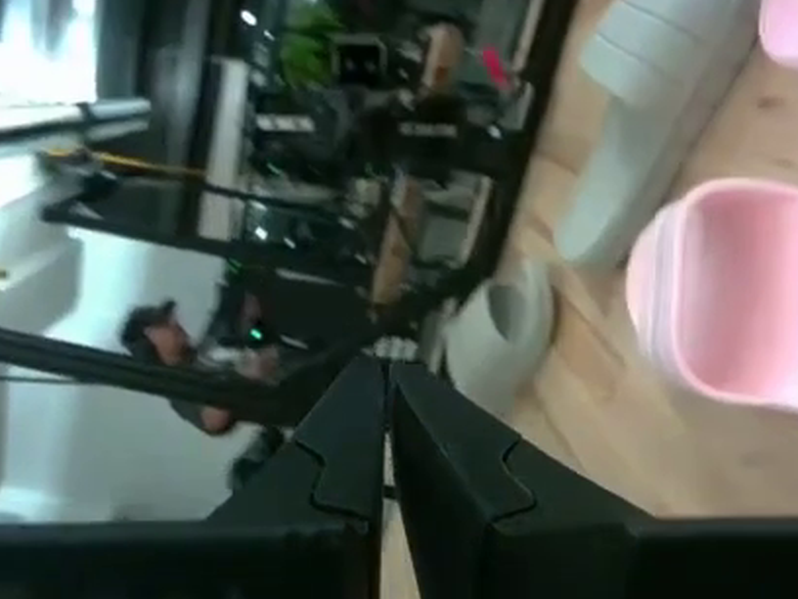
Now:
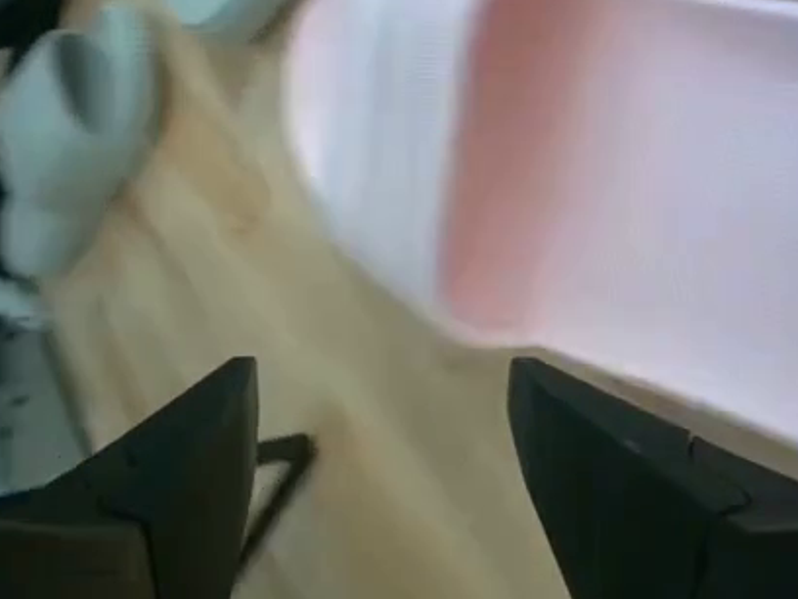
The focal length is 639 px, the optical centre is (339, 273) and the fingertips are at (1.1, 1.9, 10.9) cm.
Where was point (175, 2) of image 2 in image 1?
[563, 250]
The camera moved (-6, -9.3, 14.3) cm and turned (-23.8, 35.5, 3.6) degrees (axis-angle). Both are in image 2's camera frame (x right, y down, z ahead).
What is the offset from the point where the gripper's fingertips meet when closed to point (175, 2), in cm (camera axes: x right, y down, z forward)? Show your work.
Same point in image 1: (563, 250)
Lens distortion: small
Corrected for the turn = (563, 250) rotated by (23.8, -35.5, -3.6) degrees = (138, -45)
Disparity in y = -45 - 2 = -47 px
Pixels from centre = -45 - 273 = -318 px
Depth = (focal length * move down - pixels from centre * move ahead) / disparity = (639 * (-9.3) - (-318) * 14.3) / (-47) = (-5942.7 - (-4547.4)) / (-47) = -1395.3 / (-47) = 29.7 cm
Right of the camera = (x - centre x) * depth / focal length = (175 - 339) * 29.7 / 639 = -7.6 cm
Down from the camera = (y - centre y) * depth / focal length = (2 - 273) * 29.7 / 639 = -12.6 cm
Offset = (right, down, depth) - fingertips = (-7.6, -12.6, 29.7) - (1.1, 1.9, 10.9) = (-8.7, -14.5, 18.8) cm
Is that point where the fingertips would close? no
